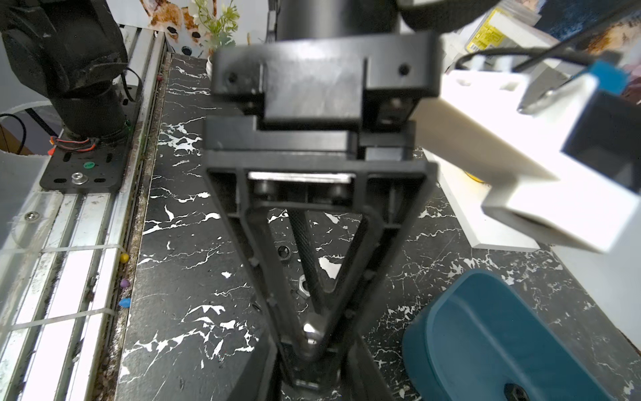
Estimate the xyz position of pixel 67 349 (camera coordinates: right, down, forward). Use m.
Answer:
(-0.203, 0.113, 0.186)

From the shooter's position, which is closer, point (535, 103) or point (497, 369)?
point (535, 103)

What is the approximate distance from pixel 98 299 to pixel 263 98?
0.263m

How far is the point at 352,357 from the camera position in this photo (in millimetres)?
72

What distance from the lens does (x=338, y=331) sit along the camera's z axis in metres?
0.068

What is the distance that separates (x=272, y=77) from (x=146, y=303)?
25.1 centimetres

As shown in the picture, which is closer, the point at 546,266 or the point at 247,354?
the point at 247,354

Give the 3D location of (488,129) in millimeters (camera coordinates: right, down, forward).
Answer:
(66, -26, 83)

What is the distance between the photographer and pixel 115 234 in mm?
241

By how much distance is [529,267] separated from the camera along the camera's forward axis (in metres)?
0.402

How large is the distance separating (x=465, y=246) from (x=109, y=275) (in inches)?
19.41

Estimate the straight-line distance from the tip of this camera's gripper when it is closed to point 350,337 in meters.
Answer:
0.031

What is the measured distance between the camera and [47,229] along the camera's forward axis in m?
0.227

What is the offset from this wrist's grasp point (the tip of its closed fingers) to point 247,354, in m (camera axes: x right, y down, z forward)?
(-0.062, 0.085, 0.122)

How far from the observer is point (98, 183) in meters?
0.259

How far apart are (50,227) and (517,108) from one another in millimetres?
381

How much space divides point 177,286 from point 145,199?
11.4 cm

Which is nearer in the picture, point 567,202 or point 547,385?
point 567,202

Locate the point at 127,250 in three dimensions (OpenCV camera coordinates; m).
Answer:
(-0.203, 0.049, 0.248)

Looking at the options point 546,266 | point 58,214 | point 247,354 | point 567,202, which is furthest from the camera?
point 546,266

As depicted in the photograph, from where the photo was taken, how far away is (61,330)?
19.1 centimetres

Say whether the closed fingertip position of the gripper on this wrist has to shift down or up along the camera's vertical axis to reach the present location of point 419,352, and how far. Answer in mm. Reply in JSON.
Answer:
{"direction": "down", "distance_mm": 84}

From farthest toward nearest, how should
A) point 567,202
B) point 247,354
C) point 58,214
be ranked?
point 58,214 → point 247,354 → point 567,202

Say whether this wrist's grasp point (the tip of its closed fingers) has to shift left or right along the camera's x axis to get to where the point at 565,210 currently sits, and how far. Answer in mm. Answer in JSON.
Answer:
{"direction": "right", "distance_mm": 89}

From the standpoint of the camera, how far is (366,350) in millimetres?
74

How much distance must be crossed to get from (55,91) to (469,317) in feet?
1.793

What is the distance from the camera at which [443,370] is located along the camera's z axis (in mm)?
256
